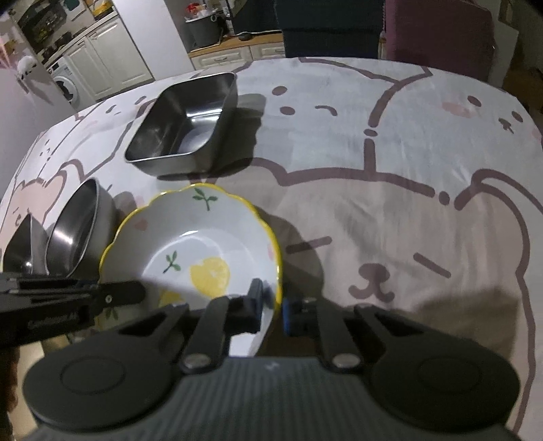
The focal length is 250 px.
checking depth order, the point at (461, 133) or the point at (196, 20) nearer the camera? The point at (461, 133).
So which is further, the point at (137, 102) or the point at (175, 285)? The point at (137, 102).
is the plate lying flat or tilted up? tilted up
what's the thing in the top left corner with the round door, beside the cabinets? It's a white front-loading machine, like a washing machine.
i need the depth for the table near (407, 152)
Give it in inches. 8.4 in.
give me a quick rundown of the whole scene A black gripper is at a yellow-rimmed white plate with a fruit and leaf pattern, over a table with a grey and brown patterned covering. Several shiny metal containers sit on the left side of the table. Behind it there are pale cabinets, a front-loading machine and some dark chair backs.
